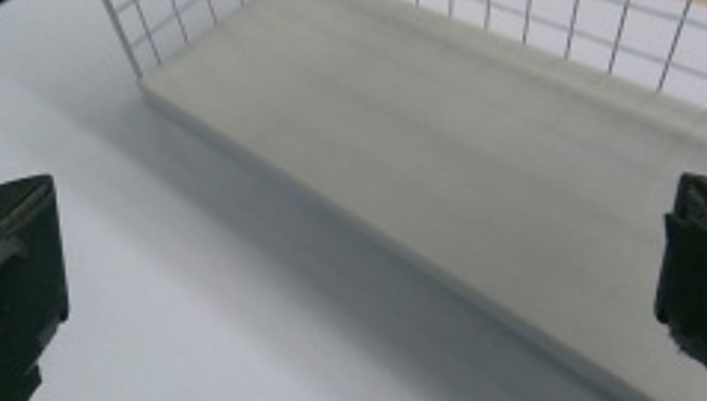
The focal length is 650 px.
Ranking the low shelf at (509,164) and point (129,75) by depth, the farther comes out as point (129,75).
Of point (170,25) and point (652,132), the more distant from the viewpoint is point (170,25).
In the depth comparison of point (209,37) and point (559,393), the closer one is point (559,393).
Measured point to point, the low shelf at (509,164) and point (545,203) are 1 inch apart.
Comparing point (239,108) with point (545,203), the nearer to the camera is point (545,203).
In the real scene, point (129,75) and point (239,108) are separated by 4 inches, point to point.
